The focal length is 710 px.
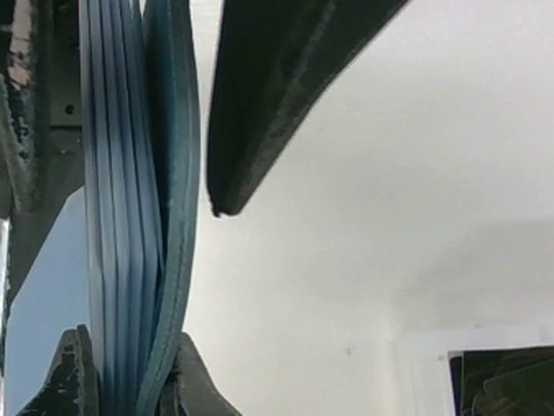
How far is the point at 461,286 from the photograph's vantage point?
1.408 feet

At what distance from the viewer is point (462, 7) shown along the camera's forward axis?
0.453 meters

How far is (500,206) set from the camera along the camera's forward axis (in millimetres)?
437

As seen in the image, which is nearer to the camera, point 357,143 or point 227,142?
point 227,142

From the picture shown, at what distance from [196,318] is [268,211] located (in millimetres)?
77

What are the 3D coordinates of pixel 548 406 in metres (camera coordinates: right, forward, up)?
(0.145, 0.412, -0.109)

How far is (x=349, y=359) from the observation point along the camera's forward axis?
42.0cm

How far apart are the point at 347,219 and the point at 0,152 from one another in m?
0.214

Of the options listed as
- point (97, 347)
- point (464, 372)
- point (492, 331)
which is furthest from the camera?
point (464, 372)

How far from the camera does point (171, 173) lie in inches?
4.33

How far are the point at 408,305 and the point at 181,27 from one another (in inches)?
12.97

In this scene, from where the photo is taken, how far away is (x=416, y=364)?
1.253 ft

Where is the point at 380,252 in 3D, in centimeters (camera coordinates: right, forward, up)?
(5.8, 43.0, -2.7)

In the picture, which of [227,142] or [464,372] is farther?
[464,372]

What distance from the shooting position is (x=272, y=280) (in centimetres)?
42.4

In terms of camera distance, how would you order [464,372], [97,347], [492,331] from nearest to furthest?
[97,347], [492,331], [464,372]

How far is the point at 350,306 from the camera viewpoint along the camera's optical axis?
1.392 ft

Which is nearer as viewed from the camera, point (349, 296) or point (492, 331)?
point (492, 331)

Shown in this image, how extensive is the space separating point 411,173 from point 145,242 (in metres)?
0.346

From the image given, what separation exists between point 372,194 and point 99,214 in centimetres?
33.6

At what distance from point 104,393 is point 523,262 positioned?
0.369m

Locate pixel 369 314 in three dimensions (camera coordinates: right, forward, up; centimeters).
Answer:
(5.1, 42.4, -6.2)

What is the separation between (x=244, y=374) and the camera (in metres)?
0.415
